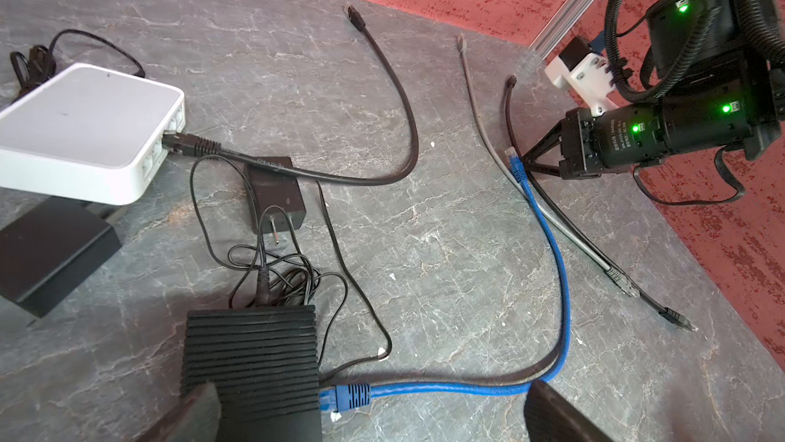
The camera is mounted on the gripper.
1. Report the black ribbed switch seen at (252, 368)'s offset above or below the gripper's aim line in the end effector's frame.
down: 4.6 centimetres
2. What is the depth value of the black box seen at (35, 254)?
about 15.3 centimetres
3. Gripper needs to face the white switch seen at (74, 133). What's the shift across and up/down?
left: 16.2 centimetres and up: 5.1 centimetres
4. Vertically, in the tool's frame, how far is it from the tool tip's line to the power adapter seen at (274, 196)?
up: 0.2 centimetres
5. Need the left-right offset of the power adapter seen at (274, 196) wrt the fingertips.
left: 6.7 centimetres
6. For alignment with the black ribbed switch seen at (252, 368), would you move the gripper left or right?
left
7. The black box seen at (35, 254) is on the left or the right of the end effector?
left
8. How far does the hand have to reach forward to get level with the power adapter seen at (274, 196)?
about 14.8 centimetres
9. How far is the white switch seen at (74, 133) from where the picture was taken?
about 17.3 centimetres
